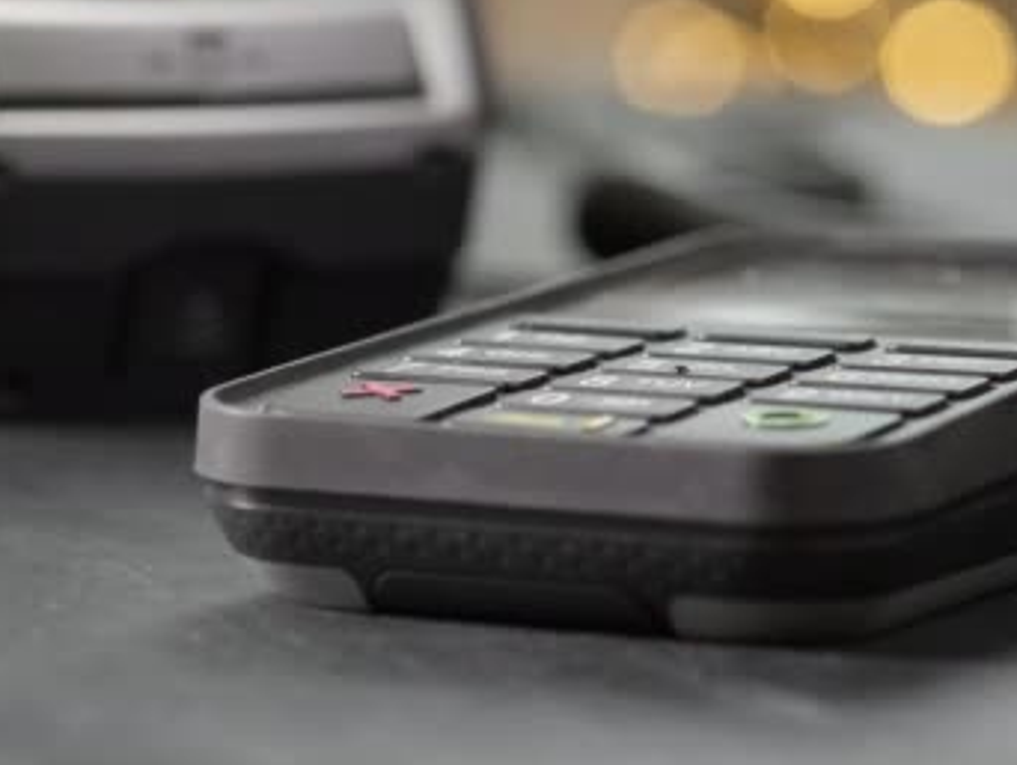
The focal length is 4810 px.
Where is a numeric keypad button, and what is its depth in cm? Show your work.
Position in the image: (652, 385)
Edges: (557, 382), (741, 391)
Size in the image = sqrt((741 - 557)^2 + (391 - 382)^2) = 184 px
Actual size: about 2.0 cm
Depth = focal length * actual size / size in the image = 4810 * 2.0 / 184 = 52.3 cm
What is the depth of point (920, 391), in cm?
51.1
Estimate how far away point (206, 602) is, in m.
0.518
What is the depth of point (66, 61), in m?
0.624
